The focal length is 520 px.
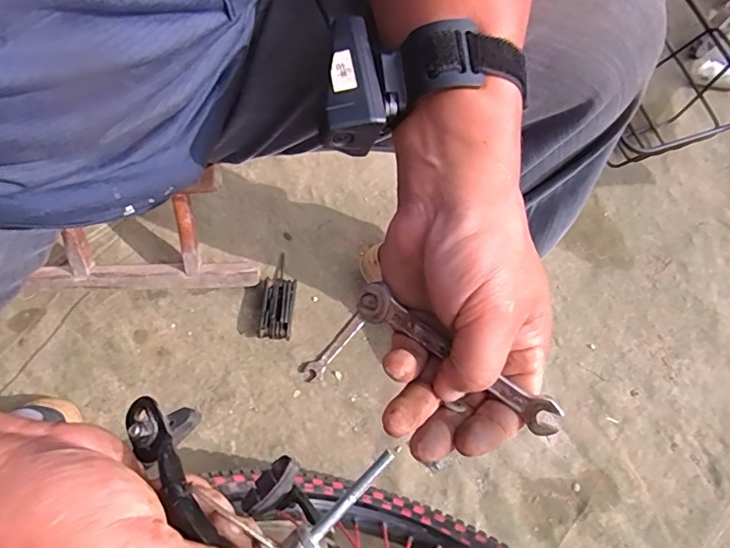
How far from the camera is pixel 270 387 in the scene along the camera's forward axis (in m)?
0.70

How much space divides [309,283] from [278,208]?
0.423 feet

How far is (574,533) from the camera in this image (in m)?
0.67

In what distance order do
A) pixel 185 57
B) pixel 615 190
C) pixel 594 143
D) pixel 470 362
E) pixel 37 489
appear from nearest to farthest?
pixel 37 489, pixel 470 362, pixel 185 57, pixel 594 143, pixel 615 190

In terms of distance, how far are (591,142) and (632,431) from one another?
1.617 ft

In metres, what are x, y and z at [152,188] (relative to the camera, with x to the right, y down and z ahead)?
(-0.132, -0.053, 0.319)

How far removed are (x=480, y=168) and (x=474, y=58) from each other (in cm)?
5.5

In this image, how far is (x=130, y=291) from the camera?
0.71 metres

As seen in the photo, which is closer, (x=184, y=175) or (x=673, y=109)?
(x=184, y=175)

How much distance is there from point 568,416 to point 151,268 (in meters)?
0.61

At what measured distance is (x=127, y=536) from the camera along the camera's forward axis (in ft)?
0.55

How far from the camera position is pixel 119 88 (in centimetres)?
24.3

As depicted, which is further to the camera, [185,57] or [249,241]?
[249,241]

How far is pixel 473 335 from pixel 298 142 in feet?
0.81

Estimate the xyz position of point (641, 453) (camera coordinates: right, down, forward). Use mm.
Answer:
(376, 244, 703)

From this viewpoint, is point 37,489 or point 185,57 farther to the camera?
point 185,57

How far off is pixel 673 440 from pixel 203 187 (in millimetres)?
694

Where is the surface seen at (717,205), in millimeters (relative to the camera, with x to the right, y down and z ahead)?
(571, -111, 833)

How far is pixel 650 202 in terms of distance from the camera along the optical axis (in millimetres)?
828

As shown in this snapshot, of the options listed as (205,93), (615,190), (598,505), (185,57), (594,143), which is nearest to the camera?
(185,57)

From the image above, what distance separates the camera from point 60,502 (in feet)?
0.55

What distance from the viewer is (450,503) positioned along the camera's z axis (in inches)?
26.24

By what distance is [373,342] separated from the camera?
0.74 metres
